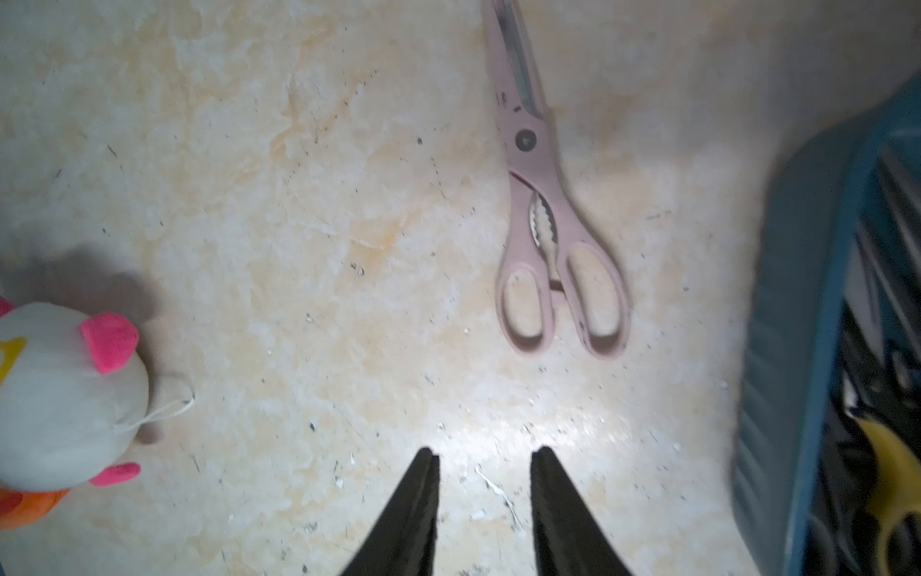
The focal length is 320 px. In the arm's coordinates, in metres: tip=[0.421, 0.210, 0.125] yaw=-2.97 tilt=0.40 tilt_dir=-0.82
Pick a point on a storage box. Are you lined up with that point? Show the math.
Storage box: at (798, 299)
Going straight down, the gripper lands at: (507, 350)
Gap right in the image: about 0.120 m
Gap up in the image: about 0.040 m
Image right, in the arm's axes = (cos(yaw), sin(yaw)) = (cos(-2.97), sin(-2.97)) = (-0.985, -0.171)
Image up, in the arm's axes = (-sin(yaw), cos(yaw)) = (0.171, -0.985)
Move = gap right * image right + gap up * image up = 0.120 * (-0.985, -0.171) + 0.040 * (0.171, -0.985) = (-0.111, -0.060) m
Goal = tip + move = (0.421, 0.210) + (-0.111, -0.060) = (0.310, 0.150) m
Distance to move = sqrt((-0.111)^2 + (-0.060)^2) = 0.126 m
Lined up (within 0.02 m)? 0.126 >= 0.02, so no
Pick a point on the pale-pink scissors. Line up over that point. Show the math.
Pale-pink scissors: at (526, 139)
Going straight down, the gripper lands at: (507, 350)
Gap right in the image: about 0.008 m
Gap up in the image: about 0.113 m
Image right, in the arm's axes = (cos(yaw), sin(yaw)) = (cos(-2.97), sin(-2.97)) = (-0.985, -0.171)
Image up, in the arm's axes = (-sin(yaw), cos(yaw)) = (0.171, -0.985)
Move = gap right * image right + gap up * image up = 0.008 * (-0.985, -0.171) + 0.113 * (0.171, -0.985) = (0.011, -0.113) m
Goal = tip + move = (0.421, 0.210) + (0.011, -0.113) = (0.432, 0.097) m
Distance to move = sqrt(0.011^2 + (-0.113)^2) = 0.114 m
Already lined up (within 0.02 m)? 0.114 >= 0.02, so no
